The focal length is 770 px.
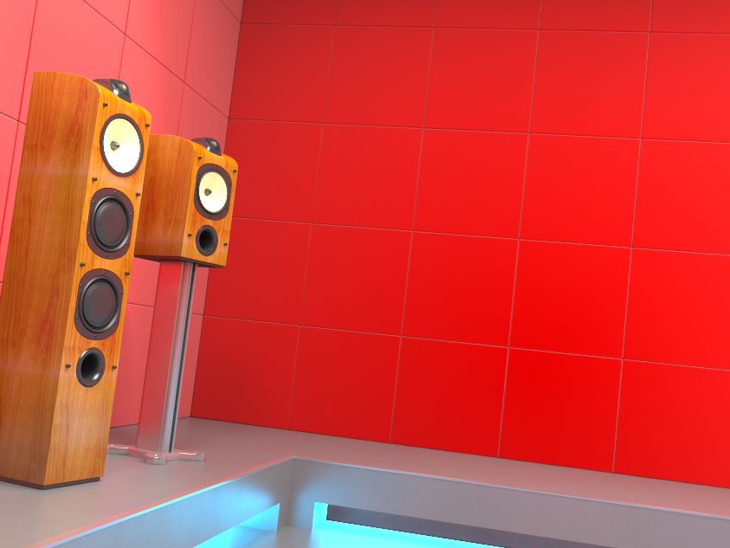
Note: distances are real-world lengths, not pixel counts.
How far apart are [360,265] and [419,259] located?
285 mm

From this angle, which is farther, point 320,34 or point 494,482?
point 320,34

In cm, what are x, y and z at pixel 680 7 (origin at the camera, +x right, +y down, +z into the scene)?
(144, -122, 349)

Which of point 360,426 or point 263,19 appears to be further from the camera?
point 263,19

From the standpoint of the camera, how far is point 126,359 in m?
3.15

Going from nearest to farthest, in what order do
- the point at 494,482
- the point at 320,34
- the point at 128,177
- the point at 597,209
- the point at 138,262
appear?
the point at 128,177 → the point at 494,482 → the point at 138,262 → the point at 597,209 → the point at 320,34

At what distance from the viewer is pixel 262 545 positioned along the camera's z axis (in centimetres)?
249

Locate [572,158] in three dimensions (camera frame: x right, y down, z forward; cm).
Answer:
(95, -53, 351)

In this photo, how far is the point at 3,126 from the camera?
7.72ft

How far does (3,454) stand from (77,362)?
0.93 feet

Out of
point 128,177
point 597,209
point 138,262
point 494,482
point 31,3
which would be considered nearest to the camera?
point 128,177

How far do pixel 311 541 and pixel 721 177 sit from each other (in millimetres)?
2337

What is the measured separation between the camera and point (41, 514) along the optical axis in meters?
1.62

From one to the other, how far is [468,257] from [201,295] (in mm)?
1309

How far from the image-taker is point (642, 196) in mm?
3424

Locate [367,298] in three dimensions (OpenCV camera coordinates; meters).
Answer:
(0.01, 0.12, 3.64)

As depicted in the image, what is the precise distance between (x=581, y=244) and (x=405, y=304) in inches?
33.4

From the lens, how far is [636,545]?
252cm

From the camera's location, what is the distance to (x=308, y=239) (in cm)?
374

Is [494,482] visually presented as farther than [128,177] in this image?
Yes

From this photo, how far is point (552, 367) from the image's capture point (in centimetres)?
342

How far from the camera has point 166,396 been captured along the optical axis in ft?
8.10

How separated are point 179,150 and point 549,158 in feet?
5.87
